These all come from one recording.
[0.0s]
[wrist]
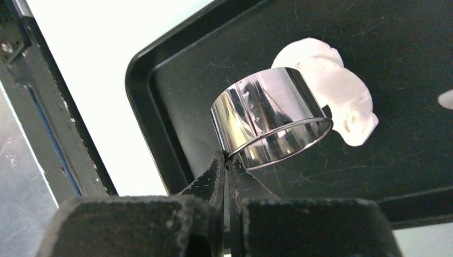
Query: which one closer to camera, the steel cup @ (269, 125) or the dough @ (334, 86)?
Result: the steel cup
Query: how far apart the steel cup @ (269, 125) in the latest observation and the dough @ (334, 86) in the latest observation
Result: 114 millimetres
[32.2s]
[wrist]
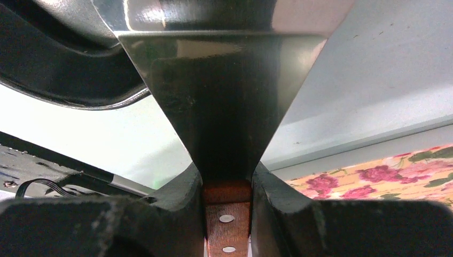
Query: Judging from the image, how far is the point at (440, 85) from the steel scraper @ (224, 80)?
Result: 129 millimetres
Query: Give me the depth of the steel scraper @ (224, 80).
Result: 72 millimetres
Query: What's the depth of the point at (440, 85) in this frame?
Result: 125 millimetres
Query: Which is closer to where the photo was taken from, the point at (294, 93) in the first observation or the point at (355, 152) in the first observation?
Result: the point at (294, 93) in the first observation
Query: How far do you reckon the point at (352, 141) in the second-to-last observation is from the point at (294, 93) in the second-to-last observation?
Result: 103 millimetres
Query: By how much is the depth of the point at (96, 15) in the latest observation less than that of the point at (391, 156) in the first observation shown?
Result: 101 millimetres
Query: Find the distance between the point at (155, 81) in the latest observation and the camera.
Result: 70 millimetres
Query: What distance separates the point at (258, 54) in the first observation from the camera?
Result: 226 millimetres
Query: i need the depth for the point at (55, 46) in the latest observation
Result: 105 millimetres
